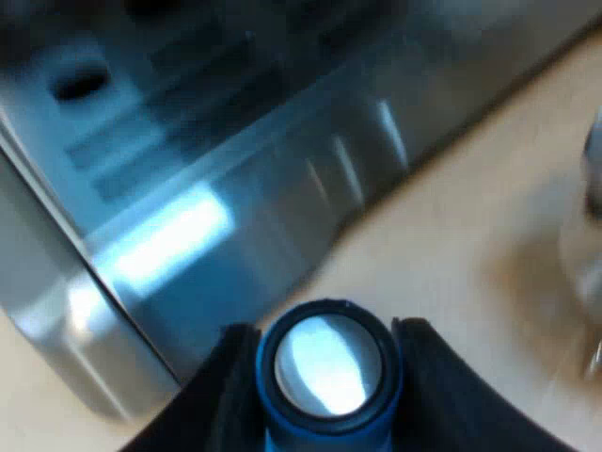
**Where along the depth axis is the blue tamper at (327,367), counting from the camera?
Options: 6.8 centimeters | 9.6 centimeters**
9.6 centimeters

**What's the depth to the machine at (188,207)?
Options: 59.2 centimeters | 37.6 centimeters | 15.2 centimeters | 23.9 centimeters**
15.2 centimeters

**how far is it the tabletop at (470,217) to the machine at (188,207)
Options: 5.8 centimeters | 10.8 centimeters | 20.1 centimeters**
10.8 centimeters

